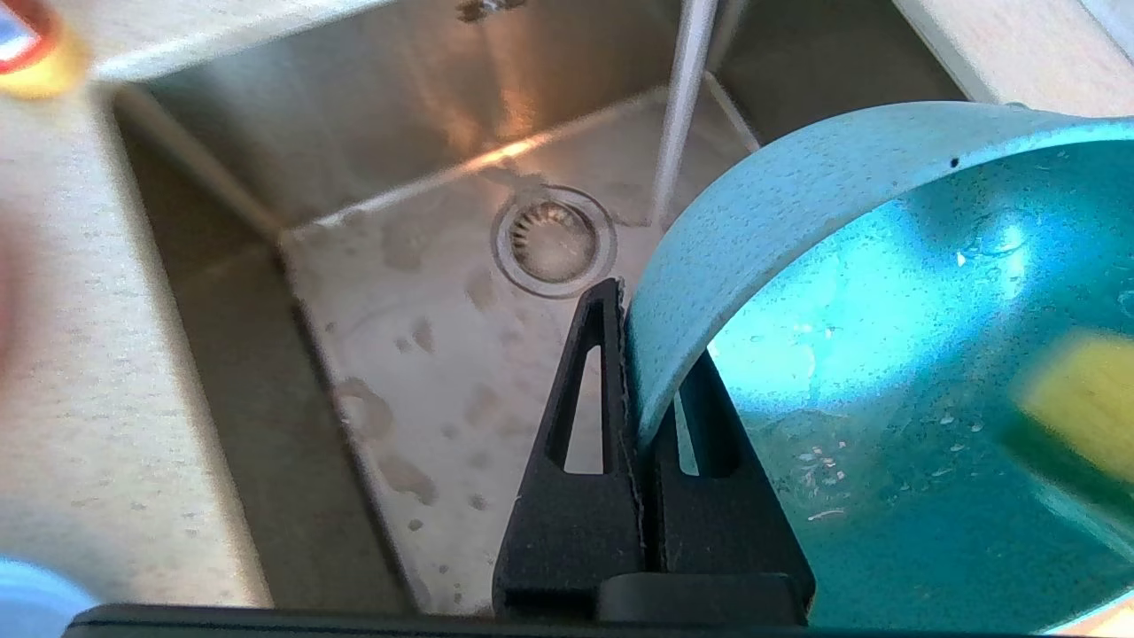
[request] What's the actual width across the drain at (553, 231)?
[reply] 4.6 inches
